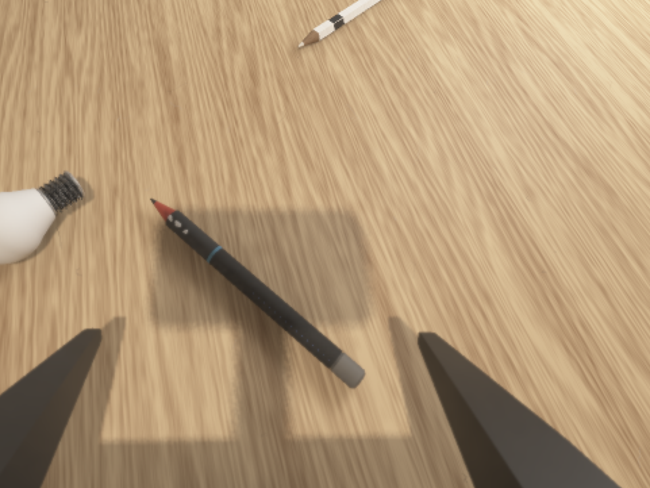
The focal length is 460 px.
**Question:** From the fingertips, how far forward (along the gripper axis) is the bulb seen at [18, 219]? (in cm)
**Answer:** 3.5 centimeters

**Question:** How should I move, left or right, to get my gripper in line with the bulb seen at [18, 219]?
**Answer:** Left

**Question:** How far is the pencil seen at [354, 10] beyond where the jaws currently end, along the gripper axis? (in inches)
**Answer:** 7.4 inches

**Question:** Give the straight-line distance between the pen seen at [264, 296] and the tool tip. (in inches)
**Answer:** 1.5 inches

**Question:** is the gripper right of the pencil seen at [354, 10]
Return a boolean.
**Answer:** False

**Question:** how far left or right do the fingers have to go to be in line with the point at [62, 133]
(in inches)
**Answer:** Left 3.7 inches

